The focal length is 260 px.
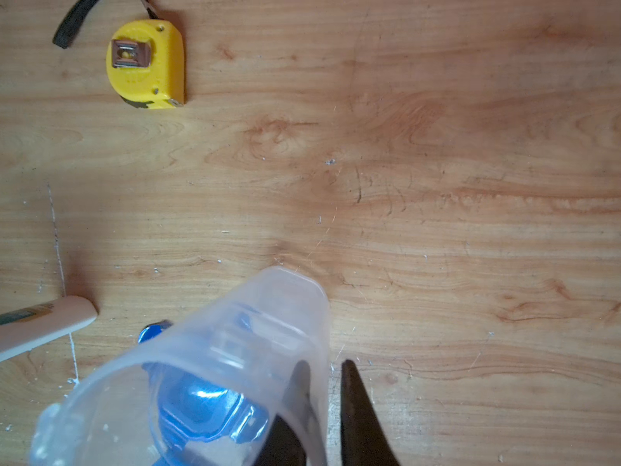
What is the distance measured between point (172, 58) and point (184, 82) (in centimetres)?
1.9

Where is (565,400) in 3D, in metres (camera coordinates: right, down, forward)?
(0.190, 0.116, 0.185)

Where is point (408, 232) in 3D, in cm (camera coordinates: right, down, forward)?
(7.7, -0.1, 19.9)

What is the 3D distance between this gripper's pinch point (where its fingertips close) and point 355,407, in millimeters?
25

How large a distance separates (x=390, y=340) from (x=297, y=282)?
3.36 inches

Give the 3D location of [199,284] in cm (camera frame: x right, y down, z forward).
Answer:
(-9.4, 4.0, 22.9)

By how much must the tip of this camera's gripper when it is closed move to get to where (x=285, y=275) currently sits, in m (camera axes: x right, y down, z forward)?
(-0.026, -0.017, 0.121)

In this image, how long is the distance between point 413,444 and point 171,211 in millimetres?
266

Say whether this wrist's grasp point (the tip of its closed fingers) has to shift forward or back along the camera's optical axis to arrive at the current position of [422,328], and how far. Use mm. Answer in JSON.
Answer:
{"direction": "forward", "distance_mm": 104}

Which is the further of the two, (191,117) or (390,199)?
(191,117)

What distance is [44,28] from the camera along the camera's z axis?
0.244 metres

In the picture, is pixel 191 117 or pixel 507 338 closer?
pixel 507 338

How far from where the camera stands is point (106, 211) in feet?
0.792

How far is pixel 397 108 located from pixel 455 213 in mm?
88

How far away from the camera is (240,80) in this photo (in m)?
0.216

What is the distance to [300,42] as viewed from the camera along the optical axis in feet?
0.678

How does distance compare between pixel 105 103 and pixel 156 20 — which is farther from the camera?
pixel 105 103

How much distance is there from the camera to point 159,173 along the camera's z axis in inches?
9.12

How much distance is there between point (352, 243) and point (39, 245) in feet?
0.934

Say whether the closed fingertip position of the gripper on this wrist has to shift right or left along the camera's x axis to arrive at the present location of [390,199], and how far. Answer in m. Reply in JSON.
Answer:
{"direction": "right", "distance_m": 0.056}

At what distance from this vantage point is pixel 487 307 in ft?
0.628

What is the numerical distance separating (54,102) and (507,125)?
0.383 meters

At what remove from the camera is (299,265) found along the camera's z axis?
0.703ft

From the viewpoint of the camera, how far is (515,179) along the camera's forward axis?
0.605 ft

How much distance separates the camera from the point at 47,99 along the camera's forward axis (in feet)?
0.809
